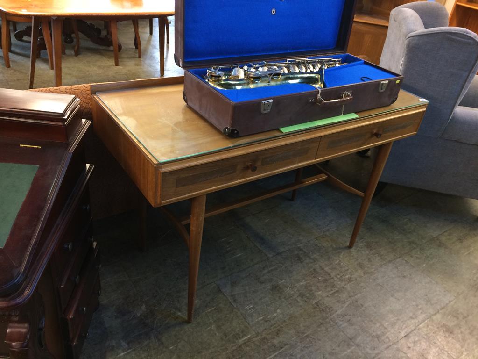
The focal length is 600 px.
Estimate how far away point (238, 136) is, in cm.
229.7
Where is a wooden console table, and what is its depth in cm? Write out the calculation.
Pixel: (225, 160)
Edge pixels: (110, 151), (414, 134)
Span in pixels = √((414 - 110)² + (151 - 134)²) = 304 px
Physical span ≈ 121.0 cm
Distance from the camera = focal length × physical span / span in pixels = 600 × 121.0 / 304 = 238.8 cm
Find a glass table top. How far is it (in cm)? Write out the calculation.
Pixel: (189, 126)
Edge pixels: (115, 119), (425, 103)
Span in pixels = √((425 - 115)² + (119 - 103)²) = 310 px
Physical span ≈ 122.5 cm
Distance from the camera = focal length × physical span / span in pixels = 600 × 122.5 / 310 = 237.1 cm
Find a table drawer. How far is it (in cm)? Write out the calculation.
Pixel: (235, 170)
Edge pixels: (161, 188), (317, 147)
Span in pixels = √((317 - 161)² + (188 - 147)²) = 161 px
Physical span ≈ 62.1 cm
Distance from the camera = focal length × physical span / span in pixels = 600 × 62.1 / 161 = 231.4 cm
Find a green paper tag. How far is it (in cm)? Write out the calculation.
Pixel: (319, 123)
Edge pixels: (280, 131), (358, 115)
Span in pixels = √((358 - 280)² + (131 - 115)²) = 80 px
Physical span ≈ 32.7 cm
Distance from the camera = focal length × physical span / span in pixels = 600 × 32.7 / 80 = 245.2 cm
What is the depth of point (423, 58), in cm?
317.1
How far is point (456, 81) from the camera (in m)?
3.205
